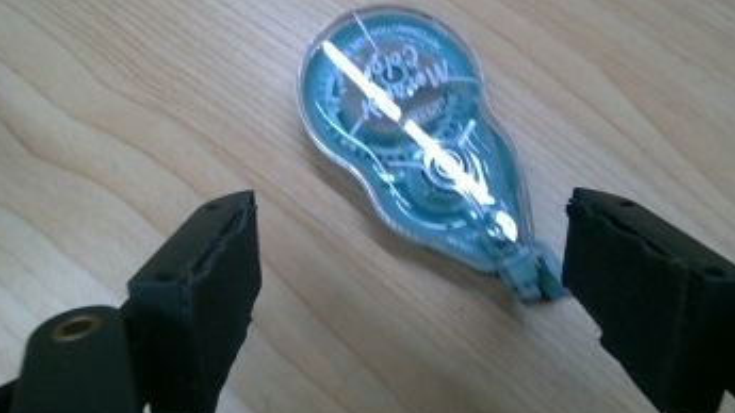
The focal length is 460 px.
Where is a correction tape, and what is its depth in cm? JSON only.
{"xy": [401, 124], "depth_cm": 12.1}
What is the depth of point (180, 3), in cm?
14.7
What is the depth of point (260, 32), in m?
0.144
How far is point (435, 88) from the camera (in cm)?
12.2
